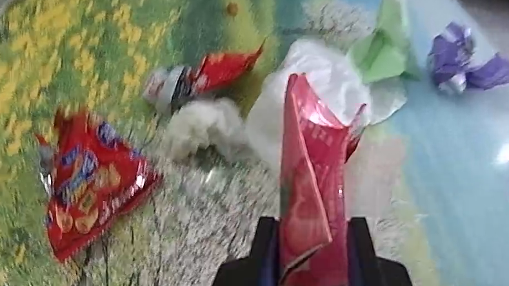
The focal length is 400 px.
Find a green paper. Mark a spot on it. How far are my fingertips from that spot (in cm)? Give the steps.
Where the fingertips would meet: pixel (312, 228), depth ≈ 13.1 cm
Green paper: pixel (381, 55), depth ≈ 32.6 cm
Forward = object depth − fingertip depth = 32.6 − 13.1 = 19.5 cm
Right of the fingertips ≈ 5.7 cm
Down from the fingertips ≈ -9.3 cm
Straight-line distance = √(forward² + right² + down²) = √(19.5² + 5.7² + (-9.3)²) = 22.3 cm
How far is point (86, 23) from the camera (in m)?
0.347
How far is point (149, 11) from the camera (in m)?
0.373
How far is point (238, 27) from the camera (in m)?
0.372
